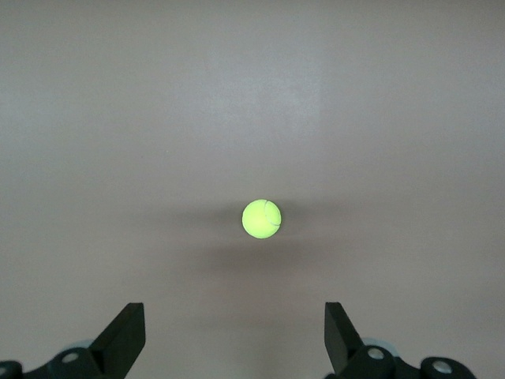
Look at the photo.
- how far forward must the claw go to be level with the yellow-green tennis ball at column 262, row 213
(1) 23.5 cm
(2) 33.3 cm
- 2
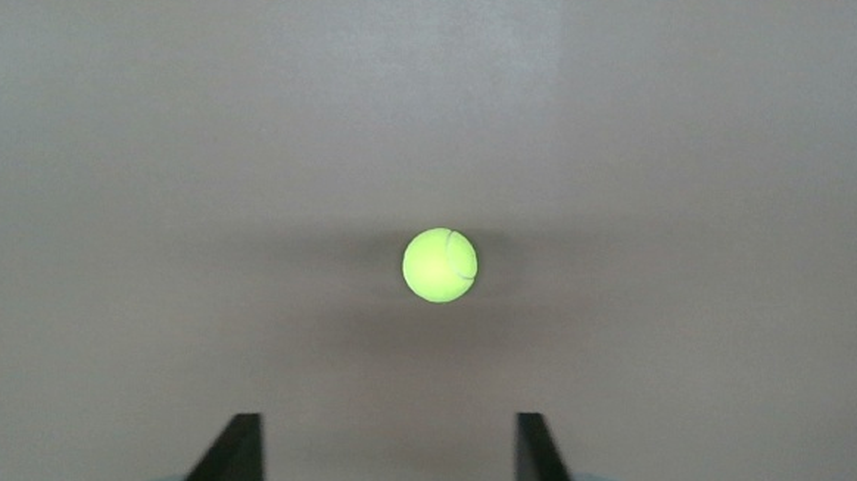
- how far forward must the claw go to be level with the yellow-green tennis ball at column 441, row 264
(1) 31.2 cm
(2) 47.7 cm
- 1
